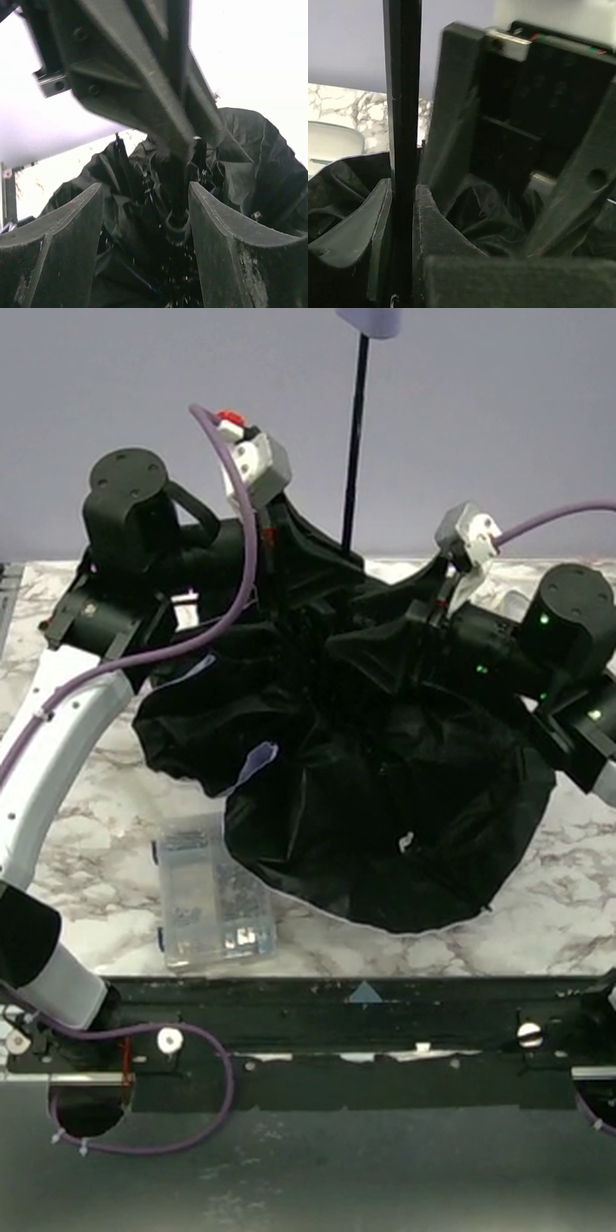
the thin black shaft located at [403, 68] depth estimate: 8 cm
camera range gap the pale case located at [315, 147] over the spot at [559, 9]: 52 cm
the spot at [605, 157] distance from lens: 15 cm
